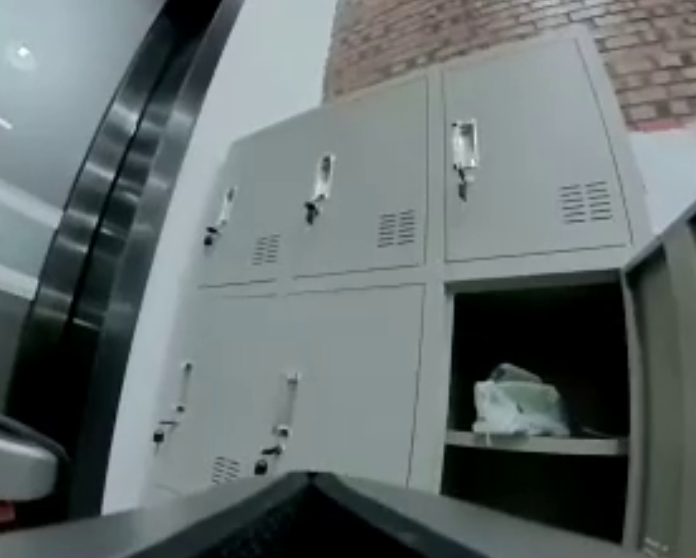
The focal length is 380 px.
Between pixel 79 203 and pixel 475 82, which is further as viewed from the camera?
pixel 79 203

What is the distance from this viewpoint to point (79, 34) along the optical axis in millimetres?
854

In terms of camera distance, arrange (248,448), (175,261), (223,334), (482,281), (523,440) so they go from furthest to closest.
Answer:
1. (175,261)
2. (223,334)
3. (248,448)
4. (482,281)
5. (523,440)

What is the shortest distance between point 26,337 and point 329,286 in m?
0.70

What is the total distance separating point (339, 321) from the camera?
2.044 ft

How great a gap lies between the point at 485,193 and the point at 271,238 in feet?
1.40

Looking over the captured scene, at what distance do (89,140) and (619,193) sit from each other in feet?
3.86

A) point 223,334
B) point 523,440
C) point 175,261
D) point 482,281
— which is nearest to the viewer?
point 523,440

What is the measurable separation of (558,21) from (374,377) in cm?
134.8

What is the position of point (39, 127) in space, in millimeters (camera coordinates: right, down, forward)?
(-775, -392, 763)

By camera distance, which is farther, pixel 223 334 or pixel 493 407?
pixel 223 334

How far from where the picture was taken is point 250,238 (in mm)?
810

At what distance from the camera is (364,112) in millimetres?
777

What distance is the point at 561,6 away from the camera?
110.3 cm

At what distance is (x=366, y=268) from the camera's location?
0.63m

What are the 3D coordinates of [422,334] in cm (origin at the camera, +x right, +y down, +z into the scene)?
(10.8, 8.0, 54.5)

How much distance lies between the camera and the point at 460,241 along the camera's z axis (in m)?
0.57

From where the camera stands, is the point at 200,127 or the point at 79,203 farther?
the point at 200,127

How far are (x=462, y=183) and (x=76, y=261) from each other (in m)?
0.88

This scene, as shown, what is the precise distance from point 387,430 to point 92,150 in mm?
986

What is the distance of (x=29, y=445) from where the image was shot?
12.8 centimetres

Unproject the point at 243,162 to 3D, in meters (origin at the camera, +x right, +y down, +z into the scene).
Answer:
(-0.266, -0.299, 0.935)

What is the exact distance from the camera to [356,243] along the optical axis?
0.66 m
